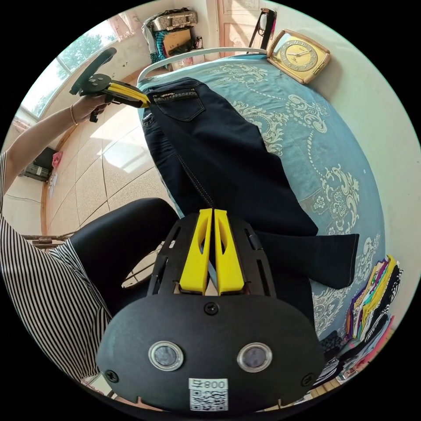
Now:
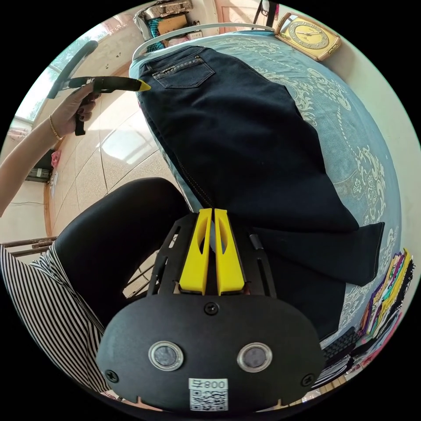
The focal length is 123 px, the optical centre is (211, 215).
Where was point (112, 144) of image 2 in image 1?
[113, 154]
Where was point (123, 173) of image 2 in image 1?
[122, 183]
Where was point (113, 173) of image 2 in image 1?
[114, 183]
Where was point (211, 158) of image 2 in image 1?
[193, 187]
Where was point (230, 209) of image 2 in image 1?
hidden
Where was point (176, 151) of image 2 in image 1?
[171, 180]
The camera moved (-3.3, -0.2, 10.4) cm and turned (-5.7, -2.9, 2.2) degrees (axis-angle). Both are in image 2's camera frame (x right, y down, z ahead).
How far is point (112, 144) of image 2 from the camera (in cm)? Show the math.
Match in image 1: (113, 154)
Lens distortion: too large to triangulate
Depth ≈ 87.5 cm
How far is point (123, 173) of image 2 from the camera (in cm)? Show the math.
Match in image 1: (122, 183)
Lens distortion: too large to triangulate
Depth ≈ 85.2 cm
